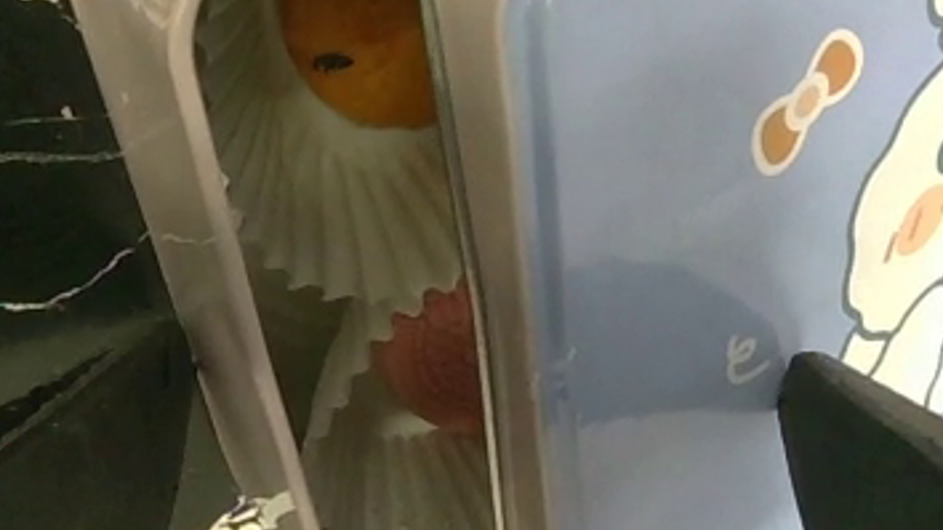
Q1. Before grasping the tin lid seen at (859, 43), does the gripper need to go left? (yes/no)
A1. No

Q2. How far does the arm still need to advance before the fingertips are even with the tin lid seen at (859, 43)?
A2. About 0.6 in, forward only.

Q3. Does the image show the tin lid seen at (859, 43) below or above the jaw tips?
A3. In the image, the tin lid seen at (859, 43) is above the jaw tips.

